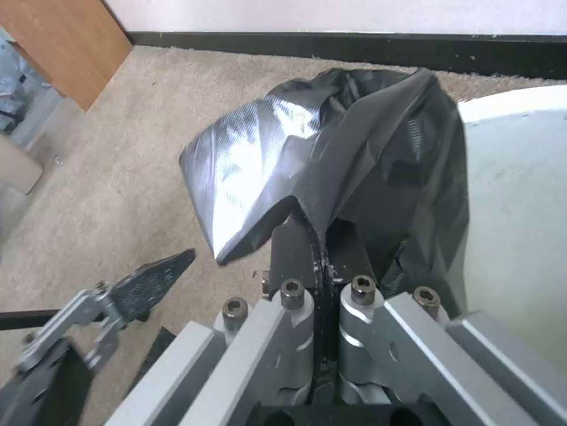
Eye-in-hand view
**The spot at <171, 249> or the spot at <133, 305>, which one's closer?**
The spot at <133, 305>.

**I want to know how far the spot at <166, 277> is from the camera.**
21.2 centimetres.

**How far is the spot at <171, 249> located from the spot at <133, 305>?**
47.3 centimetres.

